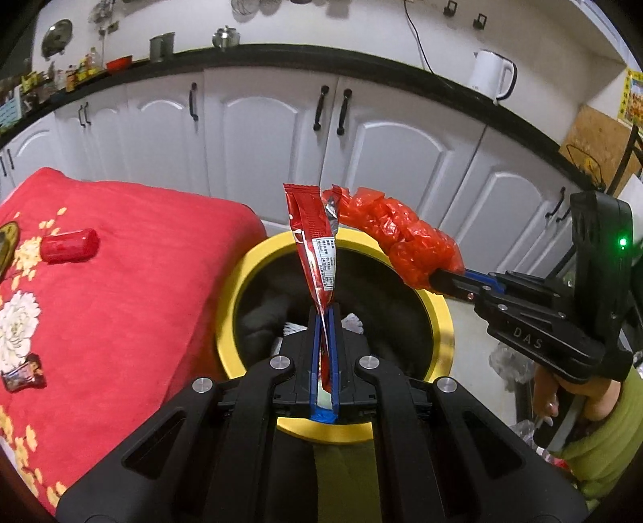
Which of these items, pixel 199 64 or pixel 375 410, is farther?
pixel 199 64

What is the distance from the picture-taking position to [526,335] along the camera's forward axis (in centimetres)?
9.0

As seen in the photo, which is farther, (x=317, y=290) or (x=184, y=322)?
(x=184, y=322)

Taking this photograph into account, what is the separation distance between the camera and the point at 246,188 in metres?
0.765

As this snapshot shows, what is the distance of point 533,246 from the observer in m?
0.645

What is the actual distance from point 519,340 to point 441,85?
56.3 centimetres

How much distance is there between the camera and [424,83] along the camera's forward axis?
424 millimetres

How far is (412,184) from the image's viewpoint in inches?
25.05

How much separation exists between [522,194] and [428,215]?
1.067ft

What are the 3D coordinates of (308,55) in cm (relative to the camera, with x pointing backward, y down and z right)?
(-43.5, -46.6, -2.9)

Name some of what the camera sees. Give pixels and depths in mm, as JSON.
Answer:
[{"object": "red wrapper", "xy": [312, 241], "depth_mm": 120}, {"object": "yellow bin", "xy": [442, 322], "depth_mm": 262}]

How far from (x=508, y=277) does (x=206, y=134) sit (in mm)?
807

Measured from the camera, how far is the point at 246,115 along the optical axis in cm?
58.7

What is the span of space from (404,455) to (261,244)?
0.285 meters

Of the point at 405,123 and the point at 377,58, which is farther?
the point at 377,58

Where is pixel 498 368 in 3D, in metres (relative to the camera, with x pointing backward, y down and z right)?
(-0.726, 0.447, 0.707)

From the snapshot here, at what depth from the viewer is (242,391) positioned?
63 millimetres

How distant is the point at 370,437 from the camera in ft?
0.542
